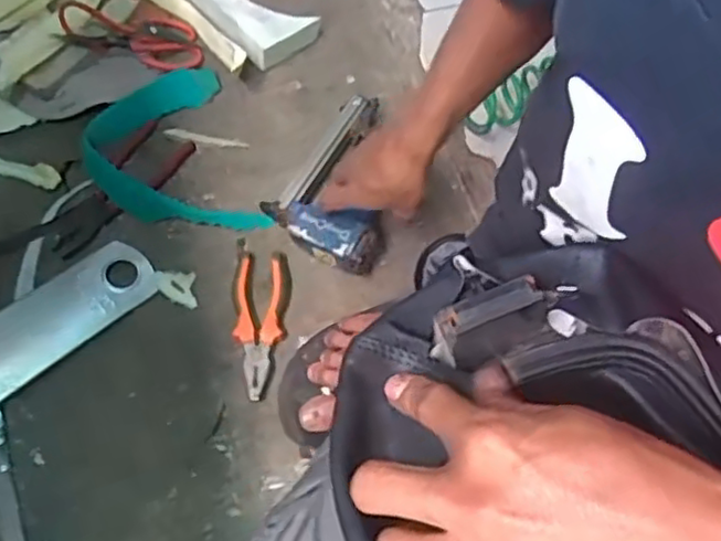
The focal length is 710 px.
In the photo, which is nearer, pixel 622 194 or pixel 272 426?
pixel 622 194

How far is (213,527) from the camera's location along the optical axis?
25.76 inches

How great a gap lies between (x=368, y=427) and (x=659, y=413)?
147 millimetres

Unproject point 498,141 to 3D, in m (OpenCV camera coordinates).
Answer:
(0.167, -0.156, 0.854)

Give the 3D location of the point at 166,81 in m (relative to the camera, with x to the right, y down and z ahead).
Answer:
(-0.236, -0.230, 0.860)

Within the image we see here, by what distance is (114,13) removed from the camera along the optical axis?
0.90m

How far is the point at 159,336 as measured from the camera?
0.73 meters

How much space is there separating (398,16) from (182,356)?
1.828 feet

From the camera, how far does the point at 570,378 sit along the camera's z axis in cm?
37.2

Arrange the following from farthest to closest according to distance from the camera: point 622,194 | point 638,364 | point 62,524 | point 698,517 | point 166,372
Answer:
point 166,372 > point 62,524 > point 638,364 > point 622,194 > point 698,517

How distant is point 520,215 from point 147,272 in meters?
0.44

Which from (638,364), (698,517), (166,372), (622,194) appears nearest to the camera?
(698,517)

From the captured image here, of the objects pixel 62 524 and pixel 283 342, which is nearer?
pixel 62 524

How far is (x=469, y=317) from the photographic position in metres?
0.34

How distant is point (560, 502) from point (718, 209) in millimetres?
127

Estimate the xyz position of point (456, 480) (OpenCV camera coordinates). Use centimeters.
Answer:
(3.7, 8.1, 27.2)

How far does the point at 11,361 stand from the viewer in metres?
0.69

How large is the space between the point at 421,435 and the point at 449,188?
1.713 feet

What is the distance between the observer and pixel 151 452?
0.67 meters

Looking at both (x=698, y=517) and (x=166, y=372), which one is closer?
(x=698, y=517)

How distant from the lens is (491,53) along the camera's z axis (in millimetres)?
545

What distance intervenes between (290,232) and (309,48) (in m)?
0.30

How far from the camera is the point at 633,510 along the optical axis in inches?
9.81
